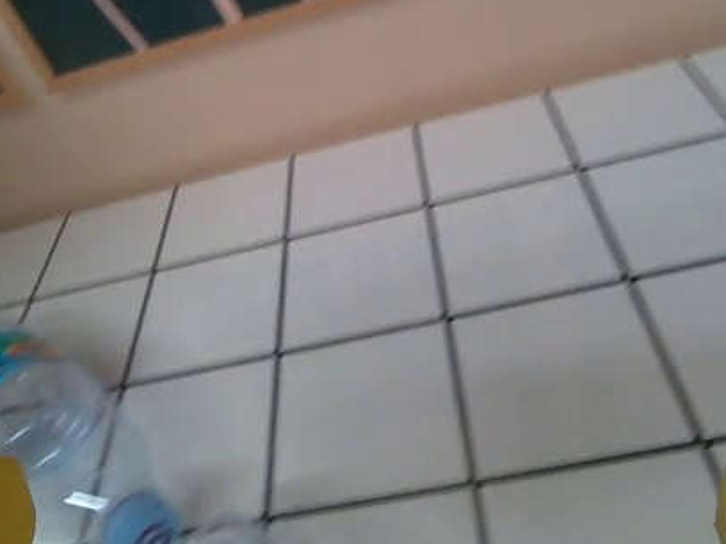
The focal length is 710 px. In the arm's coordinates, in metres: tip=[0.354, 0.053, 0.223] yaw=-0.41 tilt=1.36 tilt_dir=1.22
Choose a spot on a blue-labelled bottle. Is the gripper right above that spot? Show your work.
Blue-labelled bottle: at (13, 409)
Going straight down, the gripper lands: below the picture
Offset right in the picture: about -0.223 m
Offset up in the picture: about 0.162 m
Picture right, in the arm's axes = (cos(yaw), sin(yaw)) = (cos(-0.41), sin(-0.41)) = (0.917, -0.399)
Picture up, in the arm's axes = (-sin(yaw), cos(yaw)) = (0.399, 0.917)
Move = offset right * picture right + offset up * picture up = -0.223 * (0.917, -0.399) + 0.162 * (0.399, 0.917) = (-0.140, 0.238) m
Target = tip + move = (0.354, 0.053) + (-0.140, 0.238) = (0.214, 0.291) m
Length of the move = sqrt((-0.140)^2 + 0.238^2) = 0.276 m
Lined up (within 0.02 m)? 0.276 >= 0.02, so no
